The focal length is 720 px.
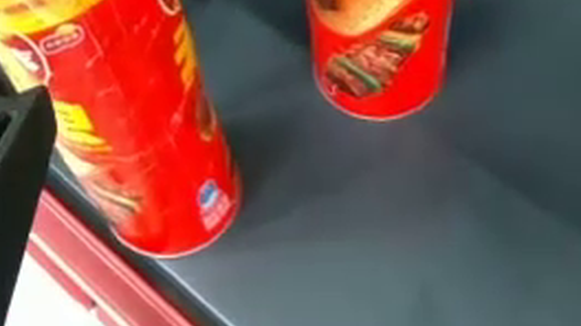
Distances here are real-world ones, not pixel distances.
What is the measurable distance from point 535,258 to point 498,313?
30 millimetres

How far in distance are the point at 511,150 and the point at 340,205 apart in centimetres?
8.3

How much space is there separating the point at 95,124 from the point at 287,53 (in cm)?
17.9

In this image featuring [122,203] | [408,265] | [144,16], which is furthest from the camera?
[408,265]

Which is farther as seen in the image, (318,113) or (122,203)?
(318,113)

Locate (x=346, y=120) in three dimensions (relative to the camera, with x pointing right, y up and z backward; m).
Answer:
(0.027, 0.021, -0.350)

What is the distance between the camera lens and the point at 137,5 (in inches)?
7.06

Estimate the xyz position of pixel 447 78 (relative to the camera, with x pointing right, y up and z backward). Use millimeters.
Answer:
(77, 42, -356)

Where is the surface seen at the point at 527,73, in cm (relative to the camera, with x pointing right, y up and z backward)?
(11.5, 4.3, -35.3)

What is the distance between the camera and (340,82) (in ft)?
1.087

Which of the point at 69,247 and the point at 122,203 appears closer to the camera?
the point at 122,203

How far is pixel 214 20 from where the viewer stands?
1.274ft

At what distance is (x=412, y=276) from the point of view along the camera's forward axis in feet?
1.013

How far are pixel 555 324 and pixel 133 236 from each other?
0.568 ft

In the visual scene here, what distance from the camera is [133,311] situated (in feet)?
1.076

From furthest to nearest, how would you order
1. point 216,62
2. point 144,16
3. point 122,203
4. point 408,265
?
point 216,62, point 408,265, point 122,203, point 144,16

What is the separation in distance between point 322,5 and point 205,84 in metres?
0.103

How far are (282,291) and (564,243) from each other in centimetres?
12.1

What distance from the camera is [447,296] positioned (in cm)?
30.3

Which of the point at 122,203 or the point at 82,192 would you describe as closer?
the point at 122,203

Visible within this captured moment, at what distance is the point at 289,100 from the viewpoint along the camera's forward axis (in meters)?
0.359

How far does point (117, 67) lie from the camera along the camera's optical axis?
18.9 centimetres

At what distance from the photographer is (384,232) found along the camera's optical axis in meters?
0.320
